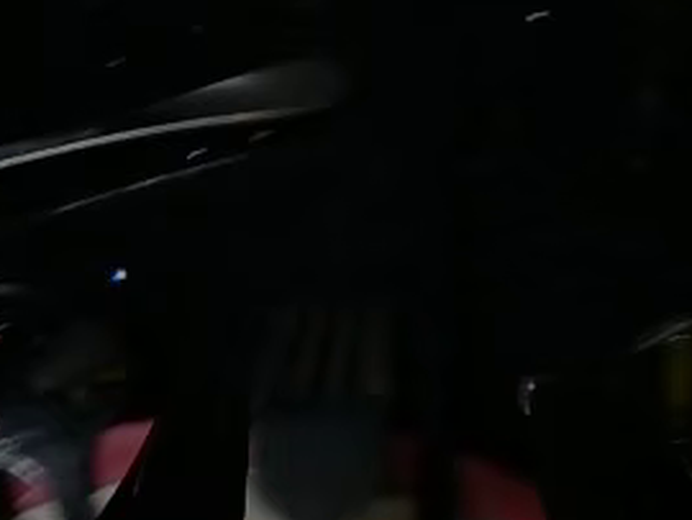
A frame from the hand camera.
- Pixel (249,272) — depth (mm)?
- 227mm.
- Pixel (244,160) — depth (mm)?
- 251mm.
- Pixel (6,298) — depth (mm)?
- 229mm.
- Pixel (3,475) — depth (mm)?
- 188mm.
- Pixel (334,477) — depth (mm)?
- 174mm.
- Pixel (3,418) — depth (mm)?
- 193mm.
